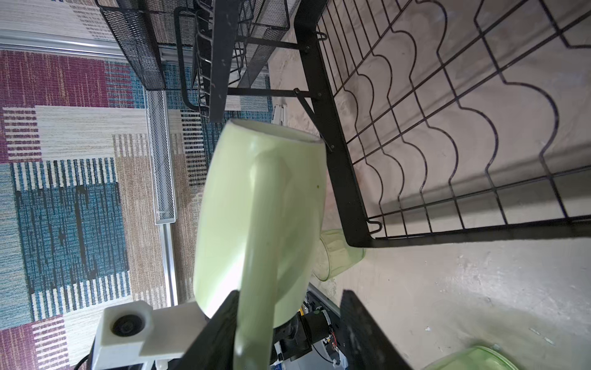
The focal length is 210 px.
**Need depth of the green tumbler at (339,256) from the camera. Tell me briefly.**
In this image, the depth of the green tumbler at (339,256) is roughly 36.7 cm.

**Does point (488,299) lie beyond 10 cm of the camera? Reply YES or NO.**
YES

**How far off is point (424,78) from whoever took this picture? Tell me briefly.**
In camera coordinates, point (424,78) has a depth of 24.7 cm.

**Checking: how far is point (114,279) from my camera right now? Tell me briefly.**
Relative to the camera, point (114,279) sits at a depth of 62.8 cm.

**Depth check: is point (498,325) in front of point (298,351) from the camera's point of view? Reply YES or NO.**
YES

